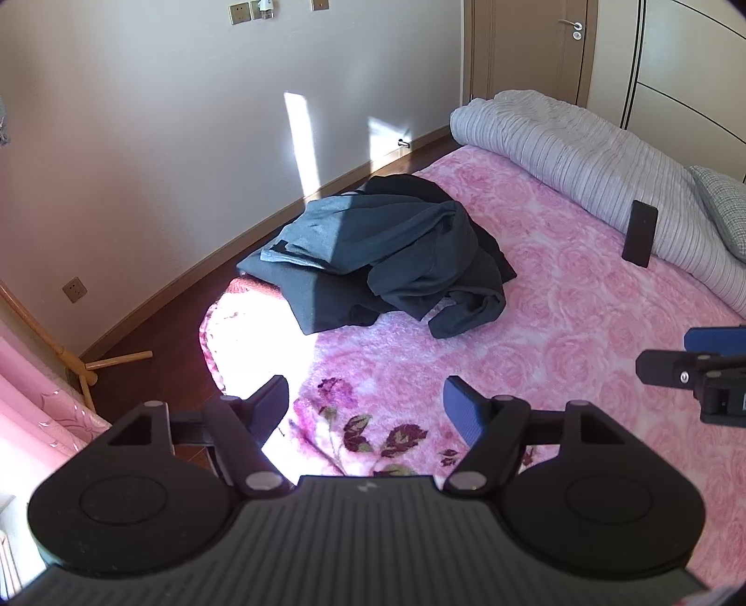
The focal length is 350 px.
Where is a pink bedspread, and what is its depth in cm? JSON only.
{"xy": [571, 333], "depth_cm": 48.6}
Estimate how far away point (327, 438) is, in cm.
45.0
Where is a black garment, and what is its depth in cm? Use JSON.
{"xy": [358, 257], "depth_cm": 47.1}
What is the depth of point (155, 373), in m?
1.150
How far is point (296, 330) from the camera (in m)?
0.540
